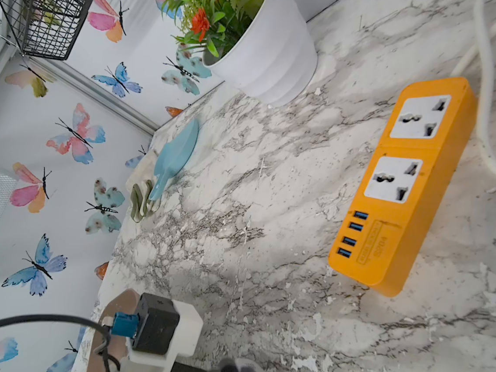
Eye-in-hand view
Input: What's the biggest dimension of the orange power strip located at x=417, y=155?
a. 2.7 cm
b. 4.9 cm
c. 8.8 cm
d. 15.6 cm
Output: d
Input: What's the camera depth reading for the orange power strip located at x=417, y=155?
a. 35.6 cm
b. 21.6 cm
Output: b
